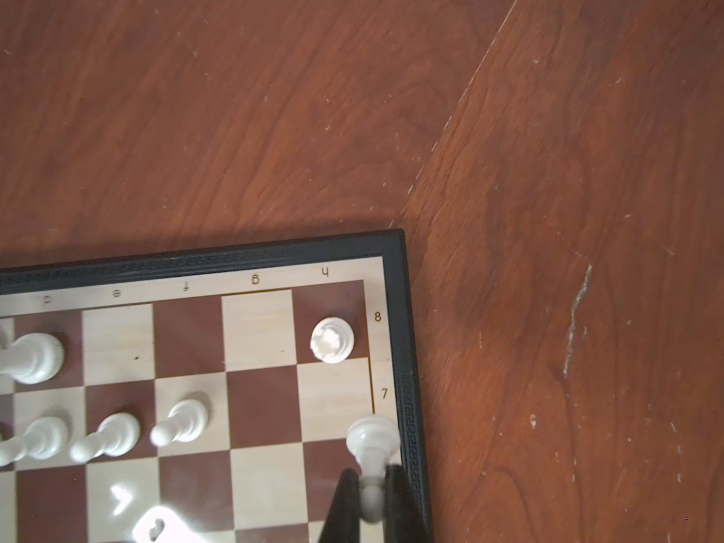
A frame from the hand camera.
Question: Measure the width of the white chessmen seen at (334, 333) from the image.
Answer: 0.018 m.

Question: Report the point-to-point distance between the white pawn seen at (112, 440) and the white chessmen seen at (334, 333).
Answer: 0.099 m.

